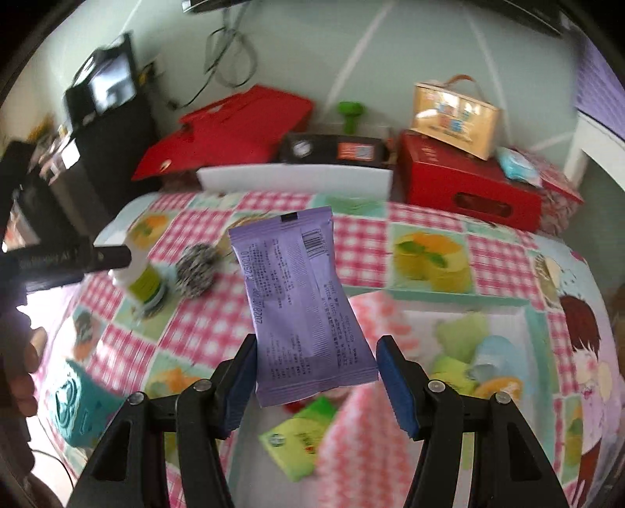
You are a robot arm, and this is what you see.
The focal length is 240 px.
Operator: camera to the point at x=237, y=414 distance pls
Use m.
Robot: 0.075 metres.
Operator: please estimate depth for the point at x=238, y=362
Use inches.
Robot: 3.6 inches.
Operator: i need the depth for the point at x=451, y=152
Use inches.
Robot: 16.6 inches.
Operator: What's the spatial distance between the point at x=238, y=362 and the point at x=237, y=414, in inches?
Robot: 0.9 inches.
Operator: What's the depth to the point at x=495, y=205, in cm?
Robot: 37.5 centimetres.
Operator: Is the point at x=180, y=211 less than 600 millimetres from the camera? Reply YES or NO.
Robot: YES.
